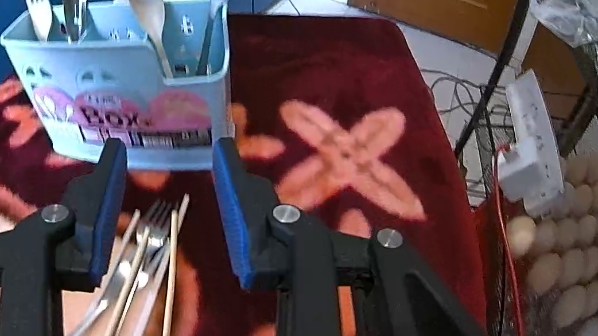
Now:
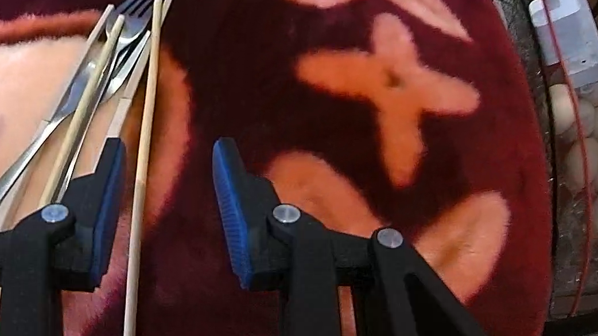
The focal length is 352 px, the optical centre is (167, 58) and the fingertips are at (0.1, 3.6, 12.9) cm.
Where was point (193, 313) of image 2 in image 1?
out of view
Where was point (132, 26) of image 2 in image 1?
[156, 234]
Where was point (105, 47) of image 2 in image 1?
[137, 251]
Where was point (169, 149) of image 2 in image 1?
[185, 327]
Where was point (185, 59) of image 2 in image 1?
[196, 261]
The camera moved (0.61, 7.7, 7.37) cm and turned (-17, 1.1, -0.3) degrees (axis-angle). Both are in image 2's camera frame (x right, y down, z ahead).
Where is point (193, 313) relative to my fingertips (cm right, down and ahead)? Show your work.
Match in image 1: out of view, so can't triangulate
Estimated depth: about 11.4 cm
Right of the camera: about 1.0 cm
Down from the camera: about 10.2 cm
Offset = (right, down, depth) - fingertips = (1.0, 10.2, 11.4) - (0.1, 3.6, 12.9) = (0.9, 6.6, -1.5) cm
Would the fingertips close on that exact spot? no
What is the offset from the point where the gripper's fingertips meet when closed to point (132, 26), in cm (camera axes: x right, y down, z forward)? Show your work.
Match in image 1: (156, 234)
Lens distortion: too large to triangulate
Estimated depth: about 20.2 cm
Right of the camera = (x - centre x) * depth / focal length = (132 - 167) * 20.2 / 352 = -2.0 cm
Down from the camera = (y - centre y) * depth / focal length = (26 - 58) * 20.2 / 352 = -1.8 cm
Offset = (right, down, depth) - fingertips = (-2.0, -1.8, 20.2) - (0.1, 3.6, 12.9) = (-2.1, -5.4, 7.3) cm
Would the fingertips close on that exact spot? no
